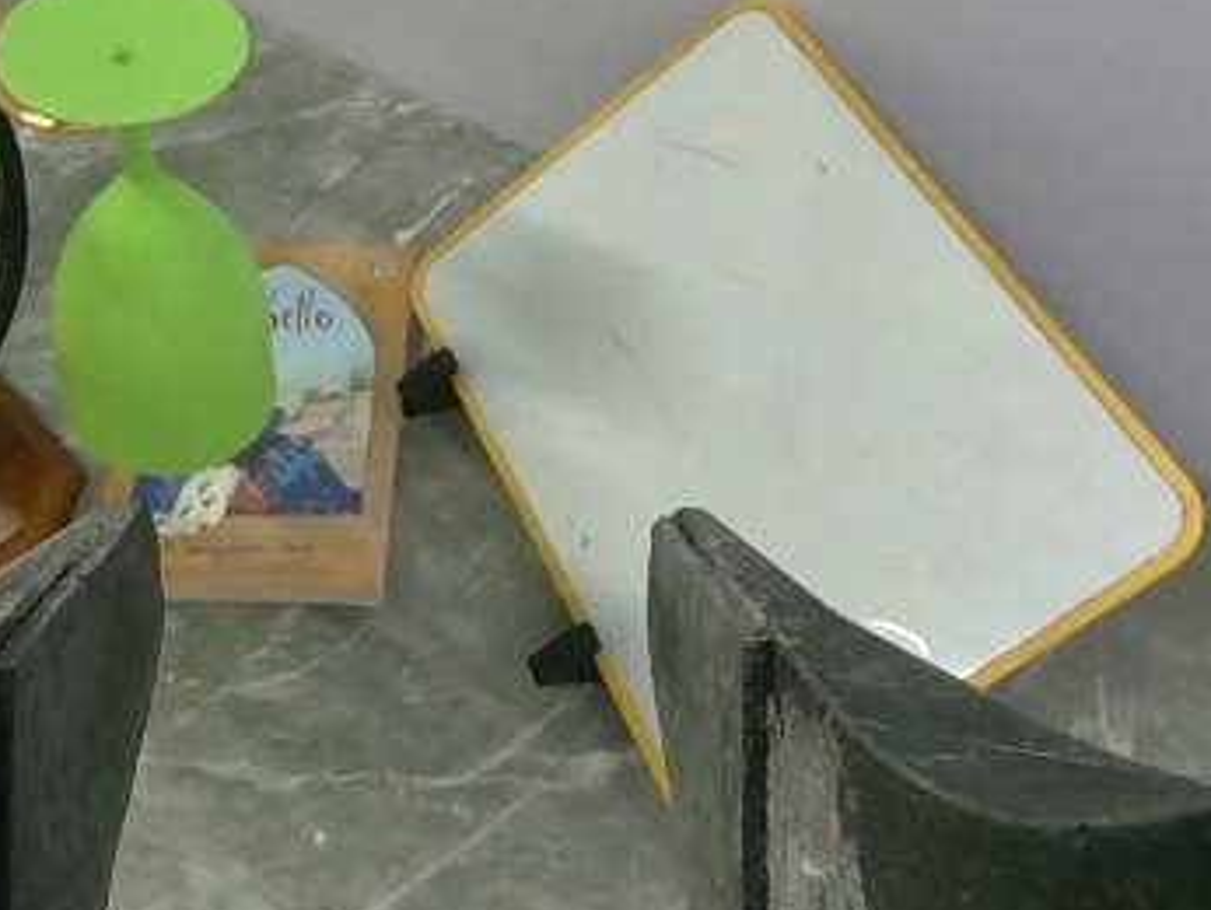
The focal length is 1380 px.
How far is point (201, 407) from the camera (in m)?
0.49
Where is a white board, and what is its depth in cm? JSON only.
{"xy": [729, 313], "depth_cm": 55.8}
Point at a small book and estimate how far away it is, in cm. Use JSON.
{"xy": [285, 523], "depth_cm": 59.6}
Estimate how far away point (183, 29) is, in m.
0.42
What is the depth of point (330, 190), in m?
0.73
